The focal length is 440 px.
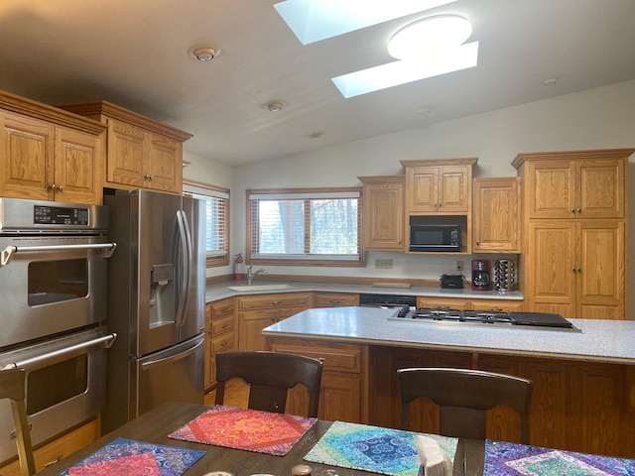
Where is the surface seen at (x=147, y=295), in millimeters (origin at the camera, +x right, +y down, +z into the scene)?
(-1001, 335, 2574)

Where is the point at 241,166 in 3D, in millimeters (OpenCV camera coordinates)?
(-910, -863, 5250)

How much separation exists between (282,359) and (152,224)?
141 centimetres

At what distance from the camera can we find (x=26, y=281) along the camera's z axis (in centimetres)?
204

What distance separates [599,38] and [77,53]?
11.0ft

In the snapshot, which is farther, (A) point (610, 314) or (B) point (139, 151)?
(A) point (610, 314)

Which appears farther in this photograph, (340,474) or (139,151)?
(139,151)

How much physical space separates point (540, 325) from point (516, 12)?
5.91ft

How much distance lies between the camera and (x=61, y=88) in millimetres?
2604

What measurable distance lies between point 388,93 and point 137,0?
6.99 feet

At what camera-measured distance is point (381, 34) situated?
253 centimetres

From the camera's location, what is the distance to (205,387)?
12.0 feet

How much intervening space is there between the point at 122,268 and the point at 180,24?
1.36m

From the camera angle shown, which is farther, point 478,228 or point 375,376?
point 478,228

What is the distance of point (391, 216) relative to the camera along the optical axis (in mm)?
4453

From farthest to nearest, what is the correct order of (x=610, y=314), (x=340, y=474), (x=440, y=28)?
(x=610, y=314)
(x=440, y=28)
(x=340, y=474)

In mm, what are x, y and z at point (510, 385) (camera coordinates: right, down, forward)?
(612, 467, 1388)

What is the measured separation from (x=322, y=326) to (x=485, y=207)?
8.14ft

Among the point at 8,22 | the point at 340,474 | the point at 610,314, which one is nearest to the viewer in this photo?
the point at 340,474

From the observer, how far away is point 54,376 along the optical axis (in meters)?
2.23

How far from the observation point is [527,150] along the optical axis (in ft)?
14.4

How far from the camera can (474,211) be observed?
4.18 m

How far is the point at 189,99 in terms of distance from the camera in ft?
9.88
